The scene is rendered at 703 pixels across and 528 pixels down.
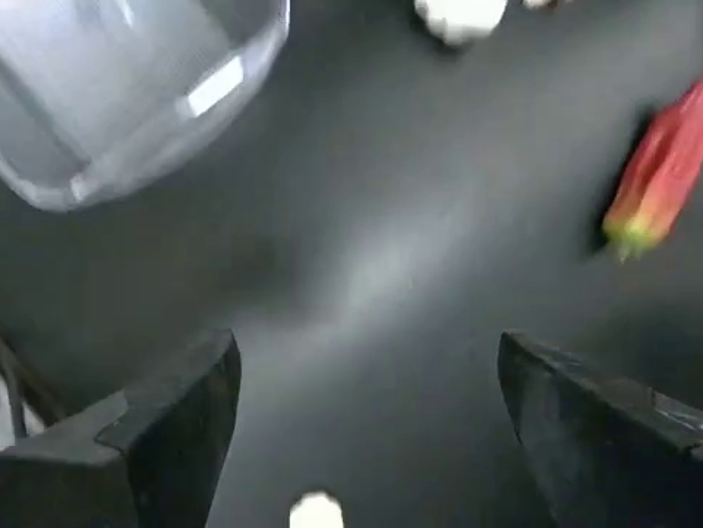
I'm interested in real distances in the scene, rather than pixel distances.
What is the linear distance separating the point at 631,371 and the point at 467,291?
0.157 meters

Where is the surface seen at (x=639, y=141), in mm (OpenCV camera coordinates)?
(226, -96, 383)

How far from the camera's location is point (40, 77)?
29.8cm

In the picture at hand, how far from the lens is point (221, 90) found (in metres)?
0.255

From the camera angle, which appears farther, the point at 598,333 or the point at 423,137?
the point at 598,333

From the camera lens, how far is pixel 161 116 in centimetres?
31.2

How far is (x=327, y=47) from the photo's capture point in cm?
33.4

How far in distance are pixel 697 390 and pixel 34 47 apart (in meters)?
0.560

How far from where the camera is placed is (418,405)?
35.7 cm

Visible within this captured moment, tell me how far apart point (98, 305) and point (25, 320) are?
0.158 ft

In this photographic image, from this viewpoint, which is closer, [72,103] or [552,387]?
[552,387]

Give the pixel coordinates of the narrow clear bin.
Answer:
[106, 104]

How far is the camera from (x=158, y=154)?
0.264m

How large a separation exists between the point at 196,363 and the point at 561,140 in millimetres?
360

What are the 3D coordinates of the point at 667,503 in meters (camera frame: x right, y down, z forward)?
(0.040, 0.030, 0.061)

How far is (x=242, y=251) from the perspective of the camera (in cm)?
32.9

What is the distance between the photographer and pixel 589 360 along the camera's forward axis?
0.382 metres

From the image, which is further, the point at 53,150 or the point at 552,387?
the point at 53,150
